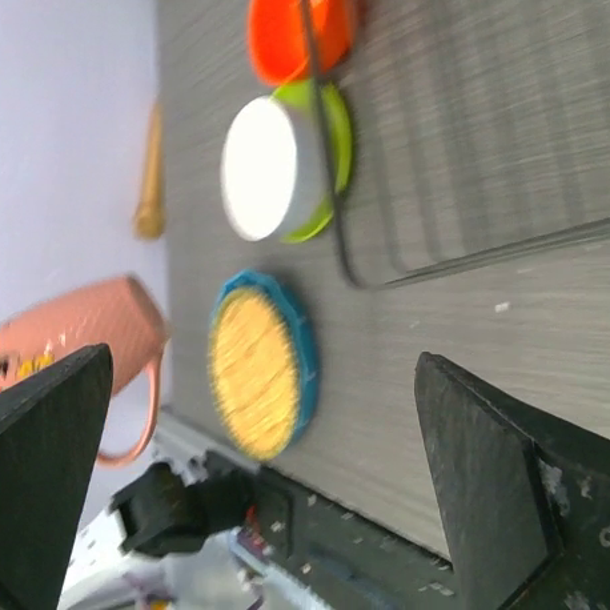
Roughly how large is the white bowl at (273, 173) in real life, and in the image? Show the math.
Actual size ≈ 11.9 cm
Edge pixels: (256, 99), (284, 234)
Apparent size = √((284 - 256)² + (234 - 99)²) = 138 px
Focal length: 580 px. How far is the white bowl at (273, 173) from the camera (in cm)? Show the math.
Distance = focal length · actual size / apparent size = 580 · 11.9 / 138 = 50.0 cm
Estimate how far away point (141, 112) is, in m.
0.922
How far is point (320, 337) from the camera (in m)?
0.546
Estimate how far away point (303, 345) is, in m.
0.541
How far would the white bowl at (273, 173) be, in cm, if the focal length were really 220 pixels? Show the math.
Distance = focal length · actual size / apparent size = 220 · 11.9 / 138 = 19.0 cm
